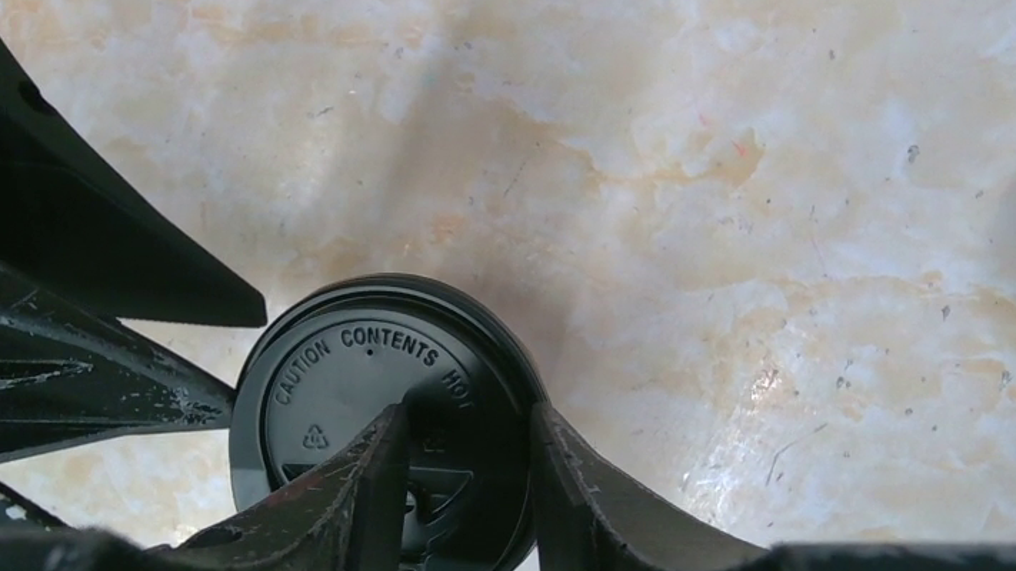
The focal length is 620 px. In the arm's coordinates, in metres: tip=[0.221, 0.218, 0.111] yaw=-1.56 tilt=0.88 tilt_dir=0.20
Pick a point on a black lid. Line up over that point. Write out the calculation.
Black lid: pixel (386, 340)
Where the gripper would land: (469, 416)
Offset right in the image: about -0.020 m
Offset up in the image: about 0.018 m
Image right, in the arm's axes = (cos(yaw), sin(yaw)) = (cos(-1.56), sin(-1.56)) = (0.011, -1.000)
Image up, in the arm's axes = (-sin(yaw), cos(yaw)) = (1.000, 0.011)
Move = offset right * image right + offset up * image up = -0.020 * (0.011, -1.000) + 0.018 * (1.000, 0.011) = (0.018, 0.020) m
New position = tip + move = (0.221, 0.218) + (0.018, 0.020) = (0.239, 0.238) m
Distance to move = sqrt(0.018^2 + 0.020^2) = 0.027 m
Lined up before the move (within 0.02 m)? 0.027 >= 0.02, so no
